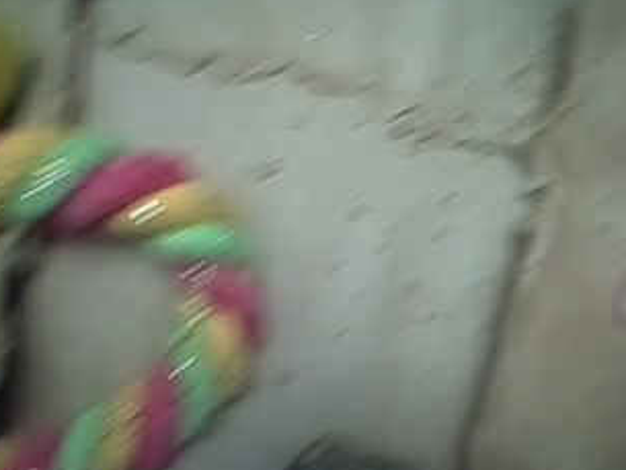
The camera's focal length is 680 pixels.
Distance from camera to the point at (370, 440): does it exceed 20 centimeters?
no
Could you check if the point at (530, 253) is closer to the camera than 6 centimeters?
no
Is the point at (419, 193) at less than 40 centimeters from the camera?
yes
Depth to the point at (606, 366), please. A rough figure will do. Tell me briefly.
16 centimeters, roughly.
